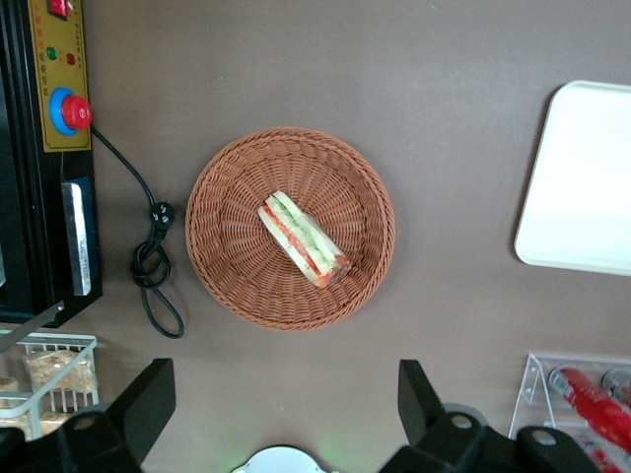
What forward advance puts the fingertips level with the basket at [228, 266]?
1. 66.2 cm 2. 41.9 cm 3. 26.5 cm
2.
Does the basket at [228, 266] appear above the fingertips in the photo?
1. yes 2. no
1.
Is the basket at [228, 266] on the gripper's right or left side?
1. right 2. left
2.
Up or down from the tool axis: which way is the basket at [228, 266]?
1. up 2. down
2.
